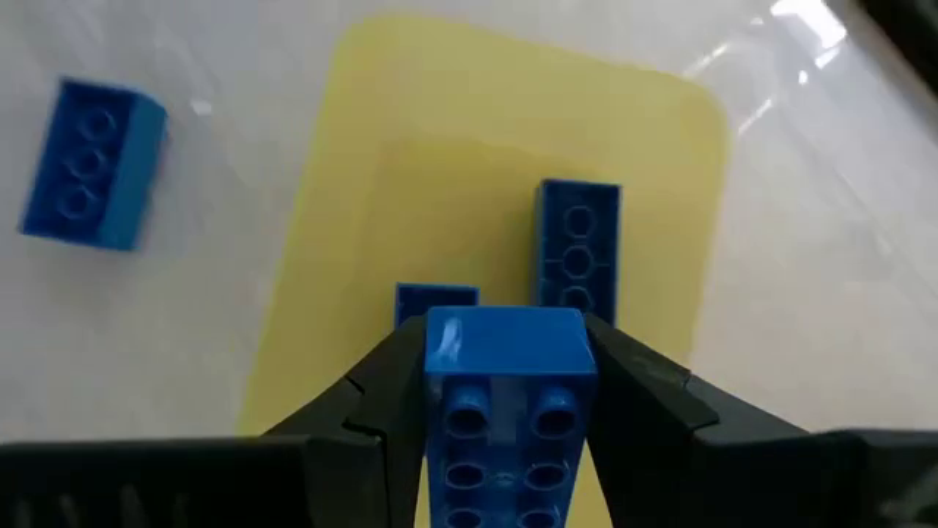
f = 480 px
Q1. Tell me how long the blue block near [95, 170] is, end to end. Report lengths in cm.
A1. 6.3 cm

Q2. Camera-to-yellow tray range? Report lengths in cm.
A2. 21.8 cm

